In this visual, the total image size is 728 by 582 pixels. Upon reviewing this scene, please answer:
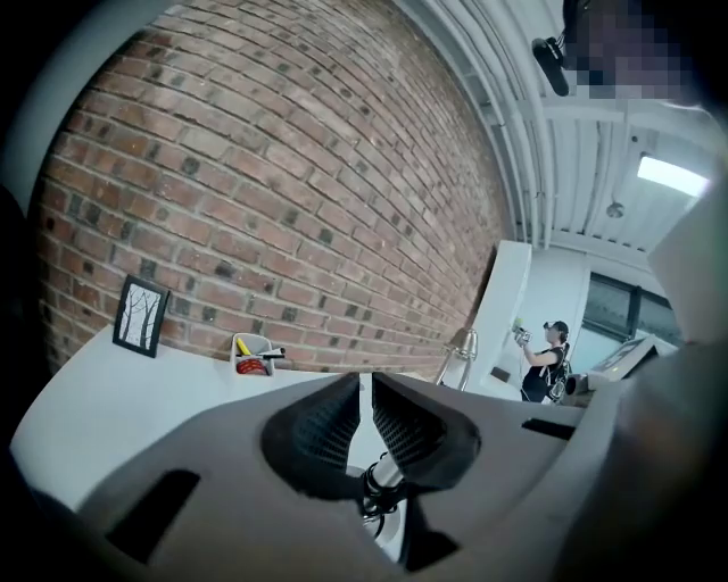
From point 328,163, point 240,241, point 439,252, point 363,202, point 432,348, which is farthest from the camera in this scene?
point 432,348

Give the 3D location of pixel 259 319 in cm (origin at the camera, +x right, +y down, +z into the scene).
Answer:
(-26.4, 7.8, 39.8)

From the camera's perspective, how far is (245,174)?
0.290 m

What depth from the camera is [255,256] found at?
356 mm

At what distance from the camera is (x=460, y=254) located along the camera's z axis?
0.917 metres

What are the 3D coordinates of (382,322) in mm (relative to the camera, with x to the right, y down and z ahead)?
(76, 130, 668)

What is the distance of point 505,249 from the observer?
1167mm

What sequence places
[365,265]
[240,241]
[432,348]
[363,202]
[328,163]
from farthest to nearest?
[432,348] → [365,265] → [363,202] → [328,163] → [240,241]

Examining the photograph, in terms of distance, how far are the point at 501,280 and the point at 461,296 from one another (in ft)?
1.440

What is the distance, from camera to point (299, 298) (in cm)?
44.8

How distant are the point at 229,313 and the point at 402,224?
1.959 ft

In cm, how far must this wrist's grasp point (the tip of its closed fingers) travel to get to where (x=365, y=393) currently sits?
49.9

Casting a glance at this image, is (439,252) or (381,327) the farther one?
(439,252)

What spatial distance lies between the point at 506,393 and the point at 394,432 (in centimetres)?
165.1

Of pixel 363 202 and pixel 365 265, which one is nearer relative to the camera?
pixel 363 202

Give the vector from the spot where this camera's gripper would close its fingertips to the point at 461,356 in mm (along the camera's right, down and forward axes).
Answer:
(173, 71, 172)

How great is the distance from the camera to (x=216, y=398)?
0.802ft

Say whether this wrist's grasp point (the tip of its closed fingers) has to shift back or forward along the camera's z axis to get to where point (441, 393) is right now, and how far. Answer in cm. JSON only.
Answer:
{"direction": "back", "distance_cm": 3.9}

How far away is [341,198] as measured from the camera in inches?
17.27

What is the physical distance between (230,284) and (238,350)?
16.1cm

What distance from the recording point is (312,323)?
49.0 centimetres

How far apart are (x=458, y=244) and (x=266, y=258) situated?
941 mm

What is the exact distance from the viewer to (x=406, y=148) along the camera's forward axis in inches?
20.14

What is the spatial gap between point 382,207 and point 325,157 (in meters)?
0.231

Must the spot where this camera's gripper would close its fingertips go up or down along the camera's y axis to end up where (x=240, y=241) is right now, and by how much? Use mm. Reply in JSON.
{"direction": "up", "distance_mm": 160}

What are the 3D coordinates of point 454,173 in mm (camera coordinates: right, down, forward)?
(458, -586, 711)

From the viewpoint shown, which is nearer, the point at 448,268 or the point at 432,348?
the point at 448,268
